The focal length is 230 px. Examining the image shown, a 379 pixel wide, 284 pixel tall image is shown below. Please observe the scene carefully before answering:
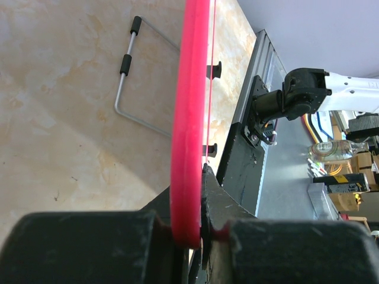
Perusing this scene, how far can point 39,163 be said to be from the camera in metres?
0.20

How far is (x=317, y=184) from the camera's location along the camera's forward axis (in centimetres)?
74.2

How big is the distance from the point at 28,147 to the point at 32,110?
0.111ft

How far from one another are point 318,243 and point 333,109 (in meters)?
0.50

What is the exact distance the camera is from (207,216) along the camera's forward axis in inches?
2.82

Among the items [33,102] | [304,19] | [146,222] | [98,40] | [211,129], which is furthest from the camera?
[304,19]

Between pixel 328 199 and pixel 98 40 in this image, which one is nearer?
pixel 98 40

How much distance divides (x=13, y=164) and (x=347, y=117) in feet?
5.22

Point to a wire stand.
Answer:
[126, 64]

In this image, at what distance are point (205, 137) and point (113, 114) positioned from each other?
16.0 centimetres

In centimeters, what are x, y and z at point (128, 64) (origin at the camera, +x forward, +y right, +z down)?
(29.3, -8.1, -9.9)

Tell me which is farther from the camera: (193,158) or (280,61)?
(280,61)

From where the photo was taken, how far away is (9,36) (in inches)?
8.05

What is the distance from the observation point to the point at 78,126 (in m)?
0.24

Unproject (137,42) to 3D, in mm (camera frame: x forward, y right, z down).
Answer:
(316, -76, -138)

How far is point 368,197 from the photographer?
3925 mm

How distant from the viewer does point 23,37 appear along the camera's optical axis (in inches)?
8.37

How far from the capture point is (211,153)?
36.1 centimetres
